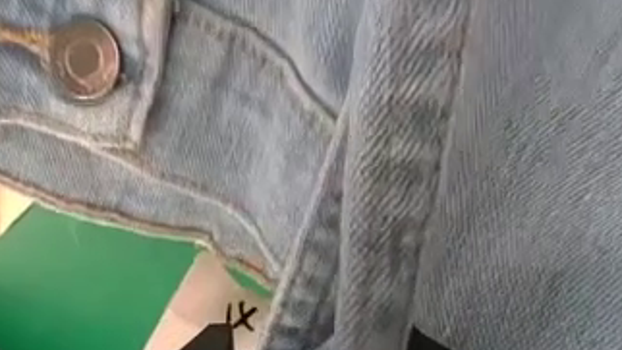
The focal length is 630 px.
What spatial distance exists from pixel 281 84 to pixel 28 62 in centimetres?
5.5

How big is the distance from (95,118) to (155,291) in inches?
2.79

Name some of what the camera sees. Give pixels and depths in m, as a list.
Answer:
- waistband button (84,60): 0.131 m

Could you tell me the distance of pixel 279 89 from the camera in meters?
0.134

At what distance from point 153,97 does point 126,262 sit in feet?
0.229

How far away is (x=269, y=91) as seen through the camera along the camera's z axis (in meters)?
0.135

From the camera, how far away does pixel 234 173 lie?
0.143m

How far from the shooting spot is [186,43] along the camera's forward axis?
0.131 metres

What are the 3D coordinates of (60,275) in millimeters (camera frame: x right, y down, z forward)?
(-79, 32, 188)

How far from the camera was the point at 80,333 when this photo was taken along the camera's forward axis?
0.197 metres

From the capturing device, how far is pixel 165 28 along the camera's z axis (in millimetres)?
128

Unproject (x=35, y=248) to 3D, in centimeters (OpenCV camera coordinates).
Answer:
(-8.6, 2.3, 18.4)

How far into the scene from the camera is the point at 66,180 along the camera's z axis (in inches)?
5.77

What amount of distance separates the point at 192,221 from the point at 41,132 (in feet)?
0.135

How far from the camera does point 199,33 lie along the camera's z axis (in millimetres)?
131
